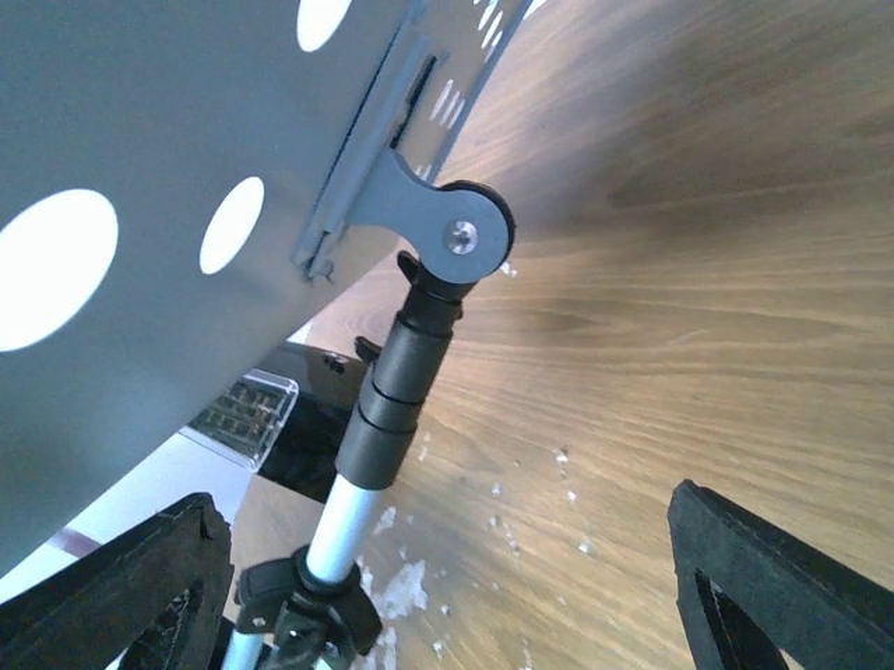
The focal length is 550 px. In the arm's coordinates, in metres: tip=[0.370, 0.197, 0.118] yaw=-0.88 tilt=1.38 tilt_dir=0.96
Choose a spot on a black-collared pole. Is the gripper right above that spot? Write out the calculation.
Black-collared pole: at (384, 398)
Going straight down, the gripper lands at: (787, 631)
Gap right in the image ≈ -0.067 m
Gap up in the image ≈ 0.080 m
Image right, in the arm's axes = (cos(yaw), sin(yaw)) = (cos(-0.88), sin(-0.88)) = (0.637, -0.771)
Image up, in the arm's axes = (-sin(yaw), cos(yaw)) = (0.771, 0.637)
Move = gap right × image right + gap up × image up = -0.067 × (0.637, -0.771) + 0.080 × (0.771, 0.637) = (0.019, 0.103) m
Target = tip + move = (0.370, 0.197) + (0.019, 0.103) = (0.389, 0.300) m
Length of the move = √(0.019² + 0.103²) = 0.105 m
Lined up (within 0.02 m)? 0.105 ≥ 0.02, so no
